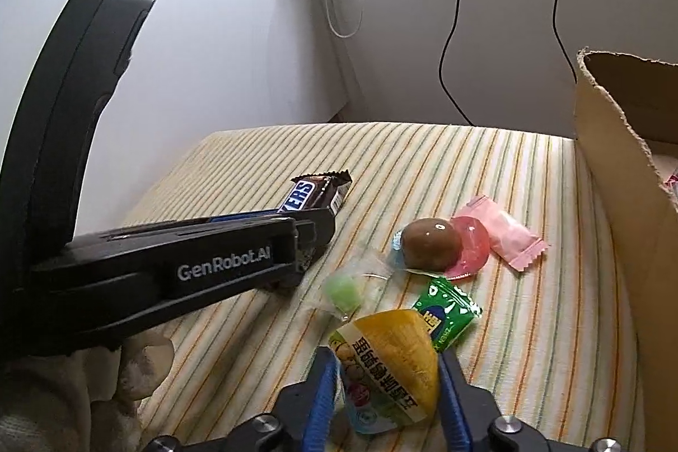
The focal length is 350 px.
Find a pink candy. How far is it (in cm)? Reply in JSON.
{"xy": [514, 242], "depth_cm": 15.2}
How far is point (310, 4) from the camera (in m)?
0.431
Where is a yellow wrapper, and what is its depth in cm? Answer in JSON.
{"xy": [384, 351], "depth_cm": 10.5}
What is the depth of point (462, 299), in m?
0.135
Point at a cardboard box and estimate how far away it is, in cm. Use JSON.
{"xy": [639, 111], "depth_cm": 17.3}
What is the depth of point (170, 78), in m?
0.288
